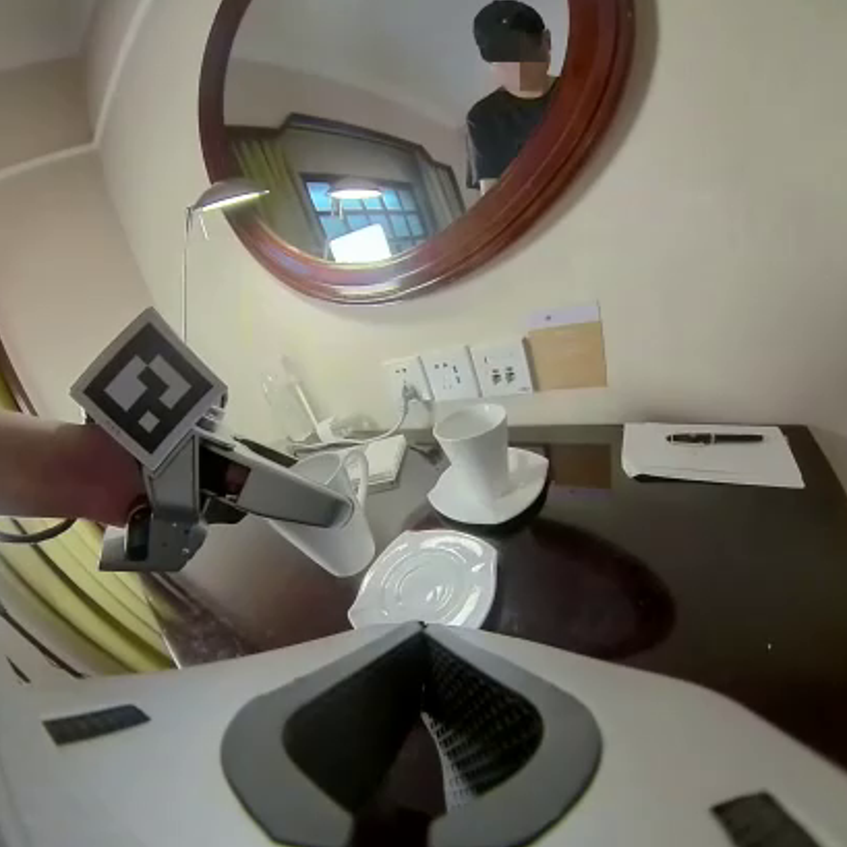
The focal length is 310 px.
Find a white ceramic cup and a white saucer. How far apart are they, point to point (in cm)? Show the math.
White ceramic cup: pixel (489, 479), depth ~ 34.3 cm
White saucer: pixel (440, 574), depth ~ 29.9 cm
Offset across the image ~ 10.9 cm
Depth offset = 34.3 - 29.9 = 4.4 cm
Straight-line distance = sqrt(offset across the image**2 + depth offset**2) = sqrt(10.9**2 + 4.4**2) = 11.8 cm
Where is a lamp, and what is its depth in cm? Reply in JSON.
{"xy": [237, 191], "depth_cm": 31.2}
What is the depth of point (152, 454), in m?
0.14
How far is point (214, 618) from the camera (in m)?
0.35
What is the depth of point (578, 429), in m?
0.43
